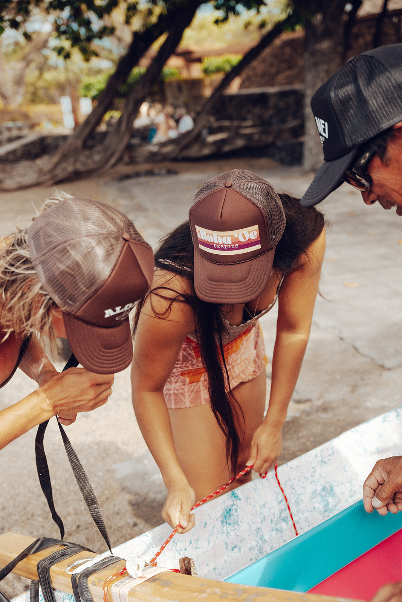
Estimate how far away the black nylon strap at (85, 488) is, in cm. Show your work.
Opposite edges: (58, 422), (112, 551)
Physical size ≈ 37.2 cm
Size in pixels = √((112 - 58)² + (551 - 422)²) = 140 px
Focal length ≈ 480 px
Depth = focal length × physical size / size in pixels = 480 × 37.2 / 140 = 127.5 cm
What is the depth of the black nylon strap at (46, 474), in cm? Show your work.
Opposite edges: (43, 422), (61, 539)
Physical size ≈ 32.7 cm
Size in pixels = √((61 - 43)² + (539 - 422)²) = 118 px
Depth = focal length × physical size / size in pixels = 480 × 32.7 / 118 = 133.0 cm
